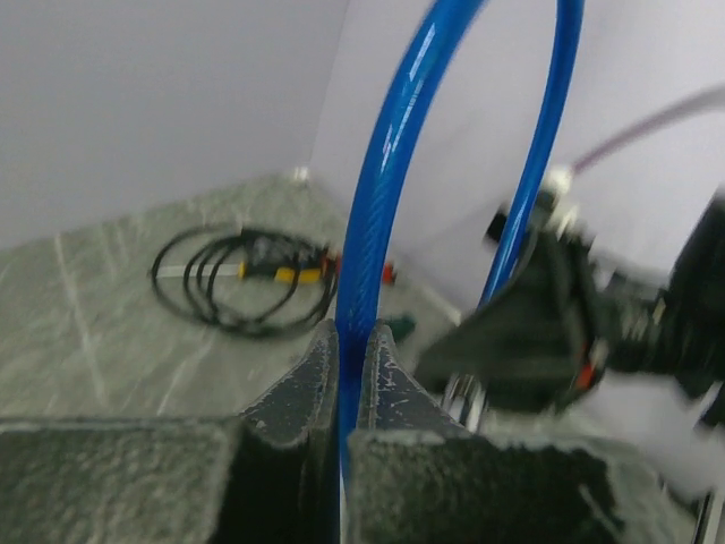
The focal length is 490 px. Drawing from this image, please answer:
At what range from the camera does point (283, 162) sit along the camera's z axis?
763 mm

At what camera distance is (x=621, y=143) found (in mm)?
491

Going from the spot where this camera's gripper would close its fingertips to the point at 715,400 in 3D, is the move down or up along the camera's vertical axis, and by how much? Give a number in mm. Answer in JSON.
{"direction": "down", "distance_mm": 54}

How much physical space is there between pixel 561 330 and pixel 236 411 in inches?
12.72

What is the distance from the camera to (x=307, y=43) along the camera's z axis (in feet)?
2.12

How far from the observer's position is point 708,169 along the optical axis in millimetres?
449

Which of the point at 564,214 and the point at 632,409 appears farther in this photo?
the point at 632,409

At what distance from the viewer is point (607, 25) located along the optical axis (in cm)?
46.3

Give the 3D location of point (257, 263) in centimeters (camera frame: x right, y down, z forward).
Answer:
(-12.4, -1.0, 58.9)

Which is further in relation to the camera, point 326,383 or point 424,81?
point 424,81

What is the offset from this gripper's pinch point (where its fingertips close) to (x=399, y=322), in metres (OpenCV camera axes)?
(0.044, 0.041, 0.429)

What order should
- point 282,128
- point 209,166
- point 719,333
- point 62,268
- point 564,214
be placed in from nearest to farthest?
point 719,333, point 564,214, point 62,268, point 209,166, point 282,128

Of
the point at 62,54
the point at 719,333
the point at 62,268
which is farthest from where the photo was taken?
the point at 62,268

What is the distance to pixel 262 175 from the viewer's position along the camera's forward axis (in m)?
0.75

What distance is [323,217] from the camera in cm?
72.3

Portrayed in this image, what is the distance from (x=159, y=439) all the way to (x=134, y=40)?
55.4 centimetres

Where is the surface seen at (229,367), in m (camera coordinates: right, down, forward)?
(-0.133, 0.096, 0.496)

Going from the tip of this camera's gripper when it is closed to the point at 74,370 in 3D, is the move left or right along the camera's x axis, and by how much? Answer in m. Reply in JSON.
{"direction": "left", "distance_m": 0.260}

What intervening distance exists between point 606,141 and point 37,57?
546 mm

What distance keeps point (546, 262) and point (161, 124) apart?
18.54 inches

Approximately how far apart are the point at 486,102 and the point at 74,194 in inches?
18.78

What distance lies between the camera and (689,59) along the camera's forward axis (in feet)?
1.41

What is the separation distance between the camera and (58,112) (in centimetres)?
47.9

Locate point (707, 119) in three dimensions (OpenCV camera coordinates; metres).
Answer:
(0.319, -0.141, 0.436)

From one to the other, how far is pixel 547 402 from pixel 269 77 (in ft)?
1.76

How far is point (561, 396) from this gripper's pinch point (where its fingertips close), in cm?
16.6

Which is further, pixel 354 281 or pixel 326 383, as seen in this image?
pixel 354 281
